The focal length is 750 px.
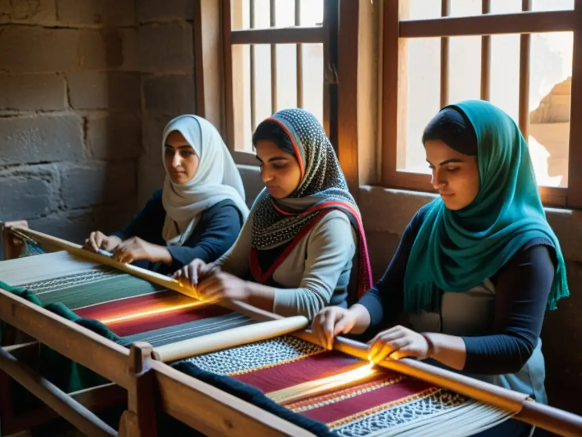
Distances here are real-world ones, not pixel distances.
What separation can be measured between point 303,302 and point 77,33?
2.38 m

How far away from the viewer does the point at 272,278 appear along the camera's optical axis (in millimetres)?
2502

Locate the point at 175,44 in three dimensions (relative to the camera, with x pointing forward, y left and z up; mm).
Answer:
(3832, 594, 891)

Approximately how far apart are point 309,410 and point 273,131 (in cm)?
119

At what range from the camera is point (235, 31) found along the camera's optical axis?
365 centimetres

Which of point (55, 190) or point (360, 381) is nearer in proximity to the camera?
point (360, 381)

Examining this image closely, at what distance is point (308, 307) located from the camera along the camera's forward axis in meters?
2.21

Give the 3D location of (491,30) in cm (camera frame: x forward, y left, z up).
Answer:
(255, -69, 64)

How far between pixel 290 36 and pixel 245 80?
0.53 m

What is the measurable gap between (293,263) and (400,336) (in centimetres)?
86

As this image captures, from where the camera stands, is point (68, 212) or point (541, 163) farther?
point (68, 212)

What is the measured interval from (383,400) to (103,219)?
9.75 feet

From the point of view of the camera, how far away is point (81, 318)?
1884 mm

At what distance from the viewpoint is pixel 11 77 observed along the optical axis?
3703 mm

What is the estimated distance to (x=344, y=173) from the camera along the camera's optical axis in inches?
118

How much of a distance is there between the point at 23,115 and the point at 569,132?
2.65m

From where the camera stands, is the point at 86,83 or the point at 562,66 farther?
the point at 86,83

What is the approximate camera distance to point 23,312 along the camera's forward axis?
2018mm

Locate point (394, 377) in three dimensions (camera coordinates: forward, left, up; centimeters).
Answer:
(157, -22, -33)

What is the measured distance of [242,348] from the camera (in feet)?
5.75

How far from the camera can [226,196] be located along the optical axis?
312 cm

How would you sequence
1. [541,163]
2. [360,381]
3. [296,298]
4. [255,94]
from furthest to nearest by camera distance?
[255,94] → [541,163] → [296,298] → [360,381]

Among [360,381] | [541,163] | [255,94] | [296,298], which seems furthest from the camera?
[255,94]
